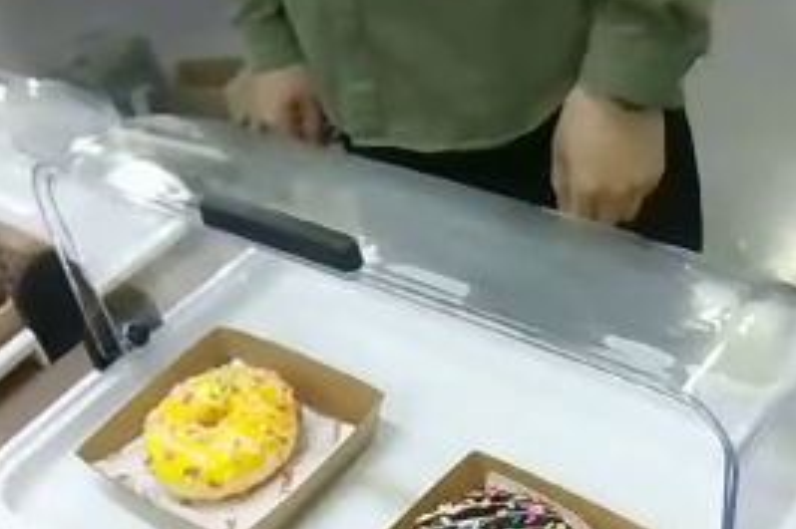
> If the yellow donut were pushed directly away from the centre of the photo, which way would it move in the image, right or left?
Options: right | left
left
> If I poke the yellow donut on its left side, will it slide toward the centre of the photo?
Options: no | yes
yes
